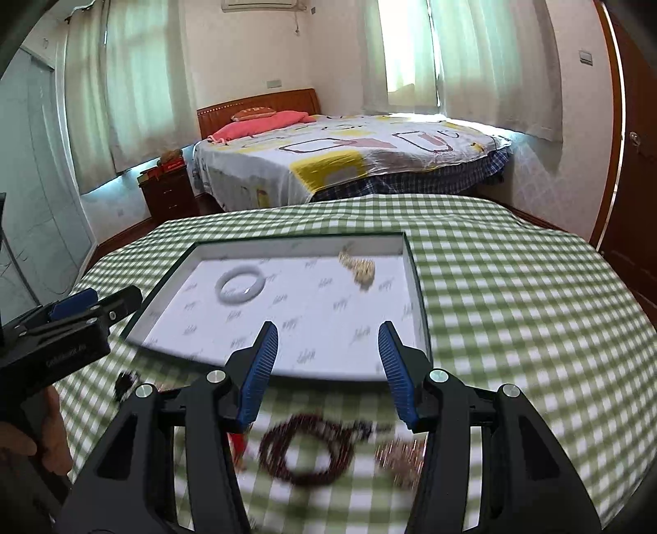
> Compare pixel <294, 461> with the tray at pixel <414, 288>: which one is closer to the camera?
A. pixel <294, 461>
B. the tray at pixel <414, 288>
A. pixel <294, 461>
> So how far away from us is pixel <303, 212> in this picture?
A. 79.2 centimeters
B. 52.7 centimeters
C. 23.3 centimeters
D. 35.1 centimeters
B. 52.7 centimeters
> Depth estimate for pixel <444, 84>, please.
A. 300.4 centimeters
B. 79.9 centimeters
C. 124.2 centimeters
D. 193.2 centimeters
C. 124.2 centimeters
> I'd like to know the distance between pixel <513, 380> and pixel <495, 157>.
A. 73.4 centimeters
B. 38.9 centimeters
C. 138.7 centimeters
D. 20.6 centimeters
C. 138.7 centimeters
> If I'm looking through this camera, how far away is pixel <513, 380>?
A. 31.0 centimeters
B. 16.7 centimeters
B. 16.7 centimeters
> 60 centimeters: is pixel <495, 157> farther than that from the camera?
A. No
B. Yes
B. Yes
